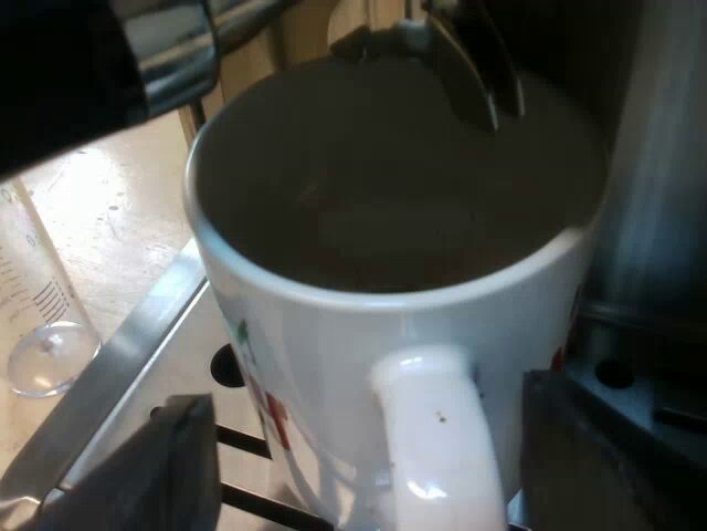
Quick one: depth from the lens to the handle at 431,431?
~10.2 cm
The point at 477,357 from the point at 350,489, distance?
~5.6 cm
